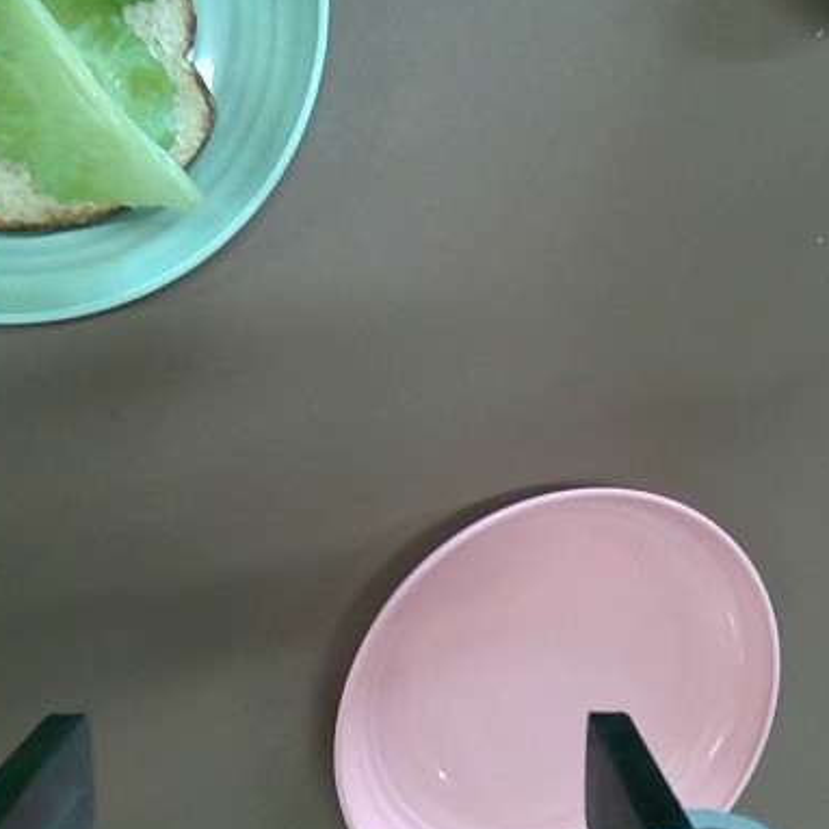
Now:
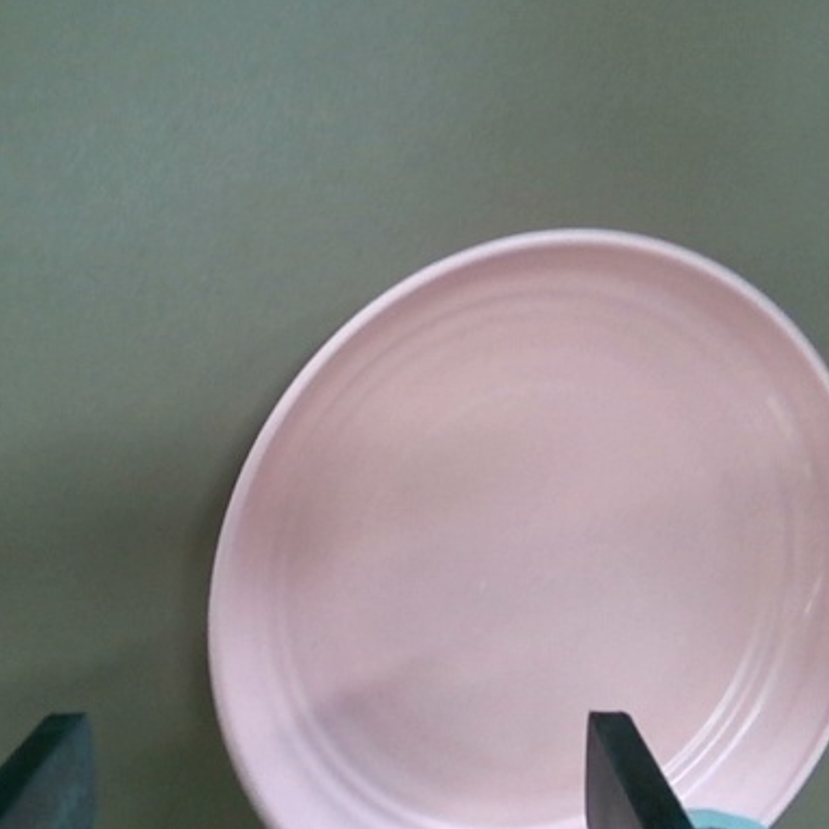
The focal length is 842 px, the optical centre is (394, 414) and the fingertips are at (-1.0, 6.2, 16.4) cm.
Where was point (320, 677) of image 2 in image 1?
[396, 755]
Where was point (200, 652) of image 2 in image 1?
[322, 739]
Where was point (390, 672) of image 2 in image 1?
[442, 751]
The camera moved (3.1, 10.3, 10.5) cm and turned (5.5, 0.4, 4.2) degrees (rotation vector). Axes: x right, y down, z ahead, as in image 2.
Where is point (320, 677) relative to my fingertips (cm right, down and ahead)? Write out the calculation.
Same point in image 1: (396, 755)
Lens distortion: small
Corrected for the turn = (396, 755) rotated by (-5.5, -0.4, -4.2) degrees = (419, 852)
Disparity in y = 852 − 677 = 175 px
Pixels from centre = 852 − 414 = 438 px
Depth = (focal length × move down − pixels from centre × move ahead) ÷ disparity = (842 × 10.3 − 438 × 10.5) ÷ 175 = (8672.6 − 4599) ÷ 175 = 4073.6 ÷ 175 = 23.3 cm
Right of the camera = (x − centre x) × depth ÷ focal length = (320 − 394) × 23.3 ÷ 842 = -2.0 cm
Down from the camera = (y − centre y) × depth ÷ focal length = (677 − 414) × 23.3 ÷ 842 = 7.3 cm
From the fingertips = (right, down, depth) − fingertips = (-2.0, 7.3, 23.3) − (-1.0, 6.2, 16.4) = (-1.0, 1.1, 6.9) cm
Is that point where the fingertips would close? no
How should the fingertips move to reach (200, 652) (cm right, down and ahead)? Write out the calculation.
Same point in image 1: (322, 739)
Lens distortion: small
Corrected for the turn = (322, 739) rotated by (-5.5, -0.4, -4.2) degrees = (341, 841)
Disparity in y = 841 − 652 = 189 px
Pixels from centre = 841 − 414 = 427 px
Depth = (focal length × move down − pixels from centre × move ahead) ÷ disparity = (842 × 10.3 − 427 × 10.5) ÷ 189 = (8672.6 − 4483.5) ÷ 189 = 4189.1 ÷ 189 = 22.2 cm
Right of the camera = (x − centre x) × depth ÷ focal length = (200 − 394) × 22.2 ÷ 842 = -5.1 cm
Down from the camera = (y − centre y) × depth ÷ focal length = (652 − 414) × 22.2 ÷ 842 = 6.3 cm
From the fingertips = (right, down, depth) − fingertips = (-5.1, 6.3, 22.2) − (-1.0, 6.2, 16.4) = (-4.1, 0.1, 5.8) cm
Is that point where the fingertips would close? no
